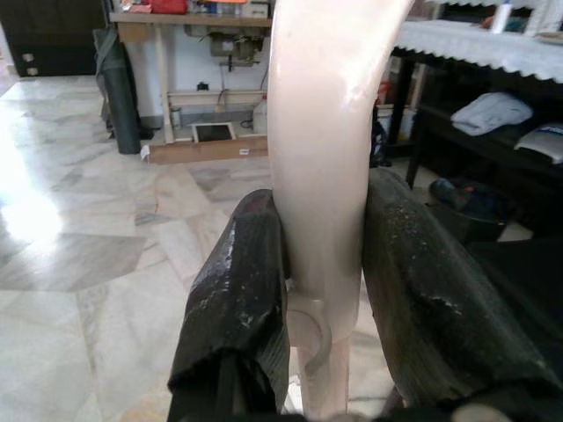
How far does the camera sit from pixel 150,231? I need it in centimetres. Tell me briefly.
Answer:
Maybe 135.1 centimeters.
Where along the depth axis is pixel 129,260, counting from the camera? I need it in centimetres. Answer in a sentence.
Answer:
I'd say 121.2 centimeters.
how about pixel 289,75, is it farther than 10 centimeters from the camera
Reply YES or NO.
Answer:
NO.
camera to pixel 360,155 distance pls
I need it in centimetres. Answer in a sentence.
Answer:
The camera is 7.3 centimeters from pixel 360,155.
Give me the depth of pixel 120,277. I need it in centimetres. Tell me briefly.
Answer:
Close to 114.7 centimeters.
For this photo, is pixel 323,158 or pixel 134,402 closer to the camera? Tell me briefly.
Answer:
Pixel 323,158.
